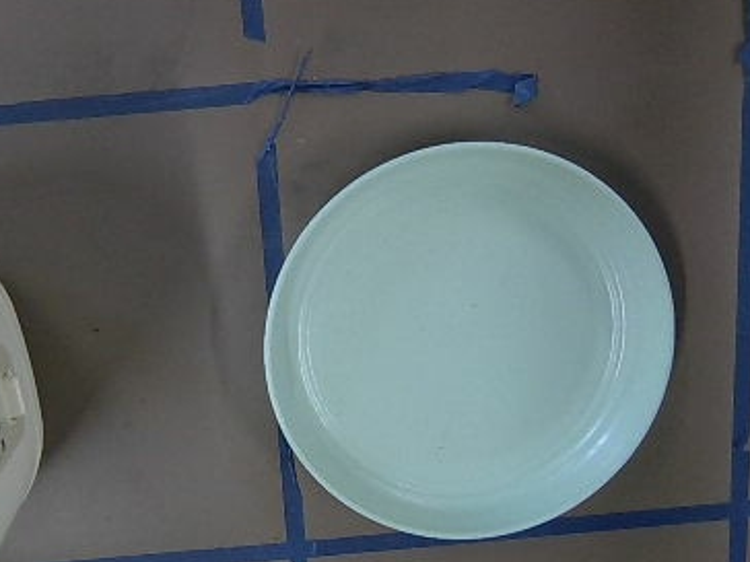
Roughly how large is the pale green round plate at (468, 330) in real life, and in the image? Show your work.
True span ~ 19.9 cm
Opposite edges: (325, 485), (614, 195)
Span in pixels = sqrt((614 - 325)**2 + (485 - 195)**2) = 409 px
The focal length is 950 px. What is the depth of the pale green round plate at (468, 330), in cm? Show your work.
Distance = focal length * true span / span in pixels = 950 * 19.9 / 409 = 46.2 cm
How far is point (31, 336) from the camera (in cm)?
47.9
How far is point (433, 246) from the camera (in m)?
0.466
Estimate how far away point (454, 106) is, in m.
0.459
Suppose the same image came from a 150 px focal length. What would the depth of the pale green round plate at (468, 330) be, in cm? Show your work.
Distance = focal length * true span / span in pixels = 150 * 19.9 / 409 = 7.3 cm
